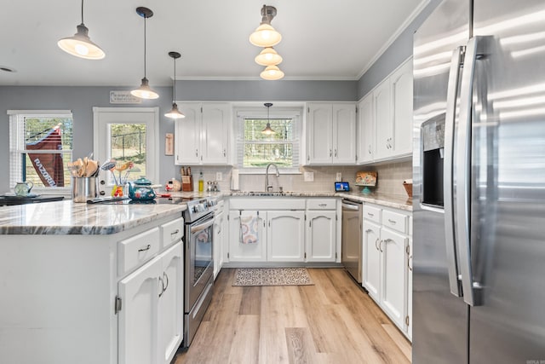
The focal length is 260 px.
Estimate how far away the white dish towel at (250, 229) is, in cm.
320.9
